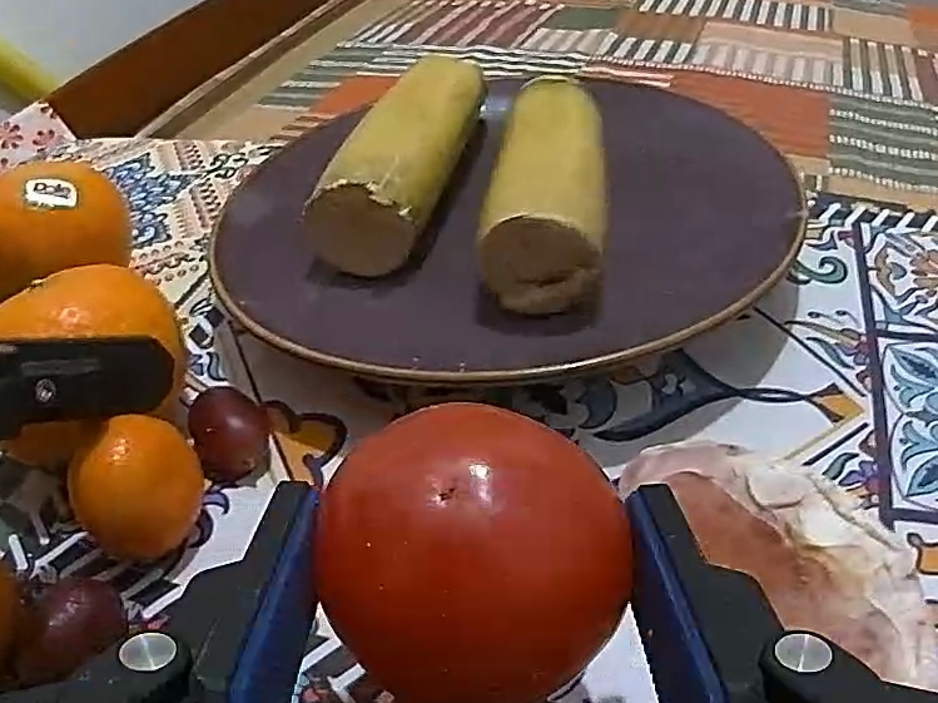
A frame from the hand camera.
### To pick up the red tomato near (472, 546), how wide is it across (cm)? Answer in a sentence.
The physical width of the red tomato near (472, 546) comes out to 4.4cm.

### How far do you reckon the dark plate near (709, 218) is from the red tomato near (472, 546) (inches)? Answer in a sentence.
As the crow flies, the dark plate near (709, 218) to the red tomato near (472, 546) is 6.9in.

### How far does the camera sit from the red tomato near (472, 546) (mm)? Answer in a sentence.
The camera sees the red tomato near (472, 546) at a depth of 96mm.

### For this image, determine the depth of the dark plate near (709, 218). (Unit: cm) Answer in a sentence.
The distance from the camera to the dark plate near (709, 218) is 24.2cm.

